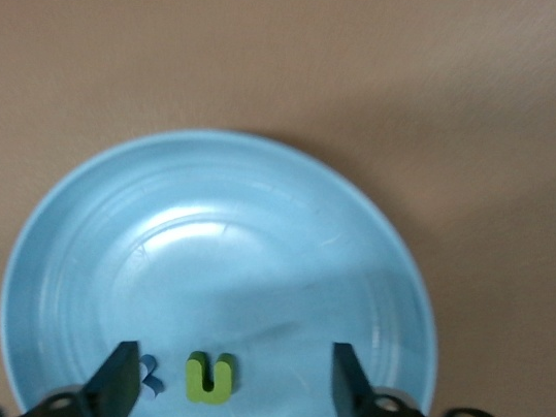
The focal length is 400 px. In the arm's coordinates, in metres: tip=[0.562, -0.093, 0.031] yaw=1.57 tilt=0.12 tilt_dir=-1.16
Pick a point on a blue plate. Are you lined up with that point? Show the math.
Blue plate: at (211, 242)
Going straight down, the gripper lands at: (246, 337)
Offset right in the picture ≈ -0.016 m
Offset up in the picture ≈ 0.048 m
Picture right, in the arm's axes = (cos(yaw), sin(yaw)) = (cos(1.57), sin(1.57)) = (0.001, 1.000)
Picture up, in the arm's axes = (-sin(yaw), cos(yaw)) = (-1.000, 0.001)
Move = offset right · picture right + offset up · picture up = -0.016 · (0.001, 1.000) + 0.048 · (-1.000, 0.001) = (-0.048, -0.016) m
New position = tip + move = (0.562, -0.093) + (-0.048, -0.016) = (0.514, -0.109) m
Length of the move = √((-0.048)² + (-0.016)²) = 0.051 m
Lined up (within 0.02 m)? 0.051 ≥ 0.02, so no
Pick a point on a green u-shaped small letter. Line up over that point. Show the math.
Green u-shaped small letter: at (214, 391)
Going straight down, the gripper lands at: (246, 337)
Offset right in the picture ≈ -0.016 m
Offset up in the picture ≈ -0.026 m
Picture right, in the arm's axes = (cos(yaw), sin(yaw)) = (cos(1.57), sin(1.57)) = (0.001, 1.000)
Picture up, in the arm's axes = (-sin(yaw), cos(yaw)) = (-1.000, 0.001)
Move = offset right · picture right + offset up · picture up = -0.016 · (0.001, 1.000) + (-0.026) · (-1.000, 0.001) = (0.026, -0.016) m
New position = tip + move = (0.562, -0.093) + (0.026, -0.016) = (0.588, -0.109) m
Length of the move = √(0.026² + (-0.016)²) = 0.031 m
Lined up already (within 0.02 m)? 0.031 ≥ 0.02, so no
